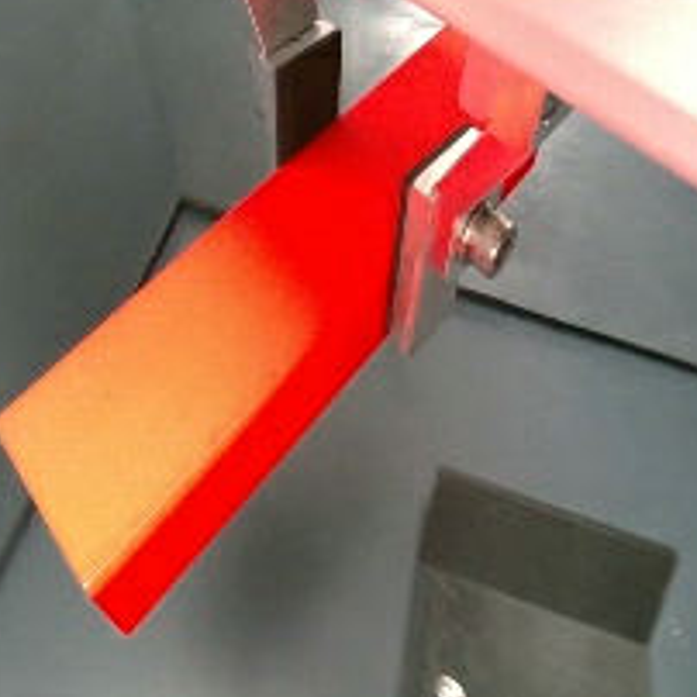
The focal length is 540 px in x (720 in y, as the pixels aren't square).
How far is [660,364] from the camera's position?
369mm

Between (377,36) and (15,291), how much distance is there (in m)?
0.252

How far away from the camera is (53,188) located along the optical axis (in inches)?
12.25

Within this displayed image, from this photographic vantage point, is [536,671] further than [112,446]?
Yes

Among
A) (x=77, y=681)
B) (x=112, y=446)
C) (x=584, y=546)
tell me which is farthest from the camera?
(x=584, y=546)

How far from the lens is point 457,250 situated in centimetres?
12.9

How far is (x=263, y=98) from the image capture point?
0.152 m

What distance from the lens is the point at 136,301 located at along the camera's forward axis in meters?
0.132

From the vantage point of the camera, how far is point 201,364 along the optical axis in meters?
0.124

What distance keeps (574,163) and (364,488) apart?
0.682 ft

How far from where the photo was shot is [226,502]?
0.401 feet

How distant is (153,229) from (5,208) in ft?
0.311

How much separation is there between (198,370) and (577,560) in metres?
0.226

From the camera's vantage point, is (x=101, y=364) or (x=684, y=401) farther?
(x=684, y=401)

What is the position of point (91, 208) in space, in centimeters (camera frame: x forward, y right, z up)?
(32.9, -16.0, 6.5)

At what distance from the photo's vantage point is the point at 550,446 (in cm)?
33.3

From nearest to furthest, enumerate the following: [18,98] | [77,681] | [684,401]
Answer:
[77,681], [18,98], [684,401]

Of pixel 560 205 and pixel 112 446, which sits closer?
pixel 112 446

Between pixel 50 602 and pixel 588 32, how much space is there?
0.970 feet

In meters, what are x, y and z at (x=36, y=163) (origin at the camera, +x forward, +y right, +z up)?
(0.305, -0.182, 0.081)

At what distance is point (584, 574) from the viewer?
0.275 metres

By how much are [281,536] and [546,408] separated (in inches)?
6.96

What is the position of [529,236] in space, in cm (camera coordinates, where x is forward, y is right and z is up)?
(36.3, 11.9, 5.5)
